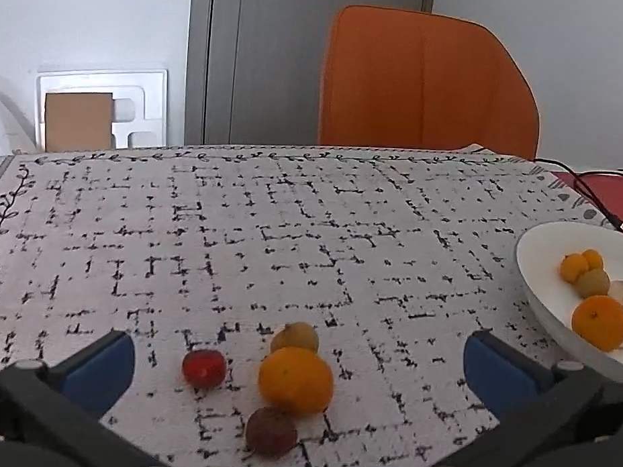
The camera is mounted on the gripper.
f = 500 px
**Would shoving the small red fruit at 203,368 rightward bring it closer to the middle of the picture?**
yes

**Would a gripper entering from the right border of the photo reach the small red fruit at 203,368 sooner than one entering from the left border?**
no

